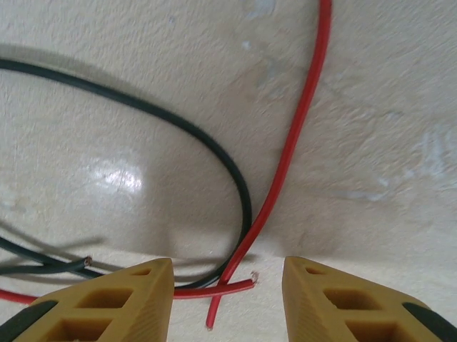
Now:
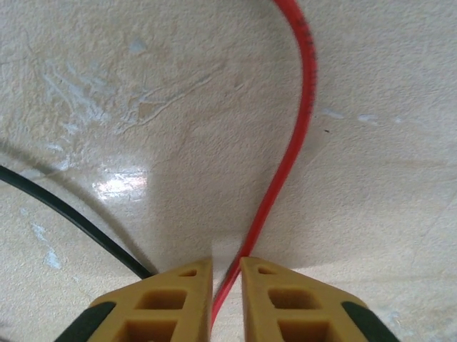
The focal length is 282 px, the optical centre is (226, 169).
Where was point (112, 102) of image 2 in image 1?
[454, 168]
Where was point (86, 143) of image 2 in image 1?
[408, 188]
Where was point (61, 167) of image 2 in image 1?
[373, 198]
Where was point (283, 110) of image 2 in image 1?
out of view
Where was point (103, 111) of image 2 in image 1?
[442, 171]
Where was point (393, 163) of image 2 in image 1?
out of view
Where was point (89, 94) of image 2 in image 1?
[444, 156]
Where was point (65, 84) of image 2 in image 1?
[434, 143]
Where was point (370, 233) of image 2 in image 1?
out of view
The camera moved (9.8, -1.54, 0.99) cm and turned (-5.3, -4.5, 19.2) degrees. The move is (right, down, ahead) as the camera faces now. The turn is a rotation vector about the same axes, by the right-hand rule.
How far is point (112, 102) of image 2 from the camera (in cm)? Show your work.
Match in image 1: (454, 168)
Lens distortion: small
Without the rotation = (454, 168) rotated by (5.3, 4.5, -19.2) degrees = (478, 56)
Disparity in x = 478 - 112 = 366 px
Pixels from centre = 478 - 226 = 252 px
Depth = (focal length × move right - pixels from centre × move ahead) / disparity = (282 × 9.8 - 252 × 0.99) / 366 = (2763.6 - 249.48) / 366 = 2514.12 / 366 = 6.9 cm
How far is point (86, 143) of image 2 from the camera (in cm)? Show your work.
Match in image 1: (408, 188)
Lens distortion: small
Without the rotation = (408, 188) rotated by (5.3, 4.5, -19.2) degrees = (434, 94)
Disparity in x = 434 - 86 = 348 px
Pixels from centre = 434 - 226 = 208 px
Depth = (focal length × move right - pixels from centre × move ahead) / disparity = (282 × 9.8 - 208 × 0.99) / 348 = (2763.6 - 205.92) / 348 = 2557.68 / 348 = 7.3 cm
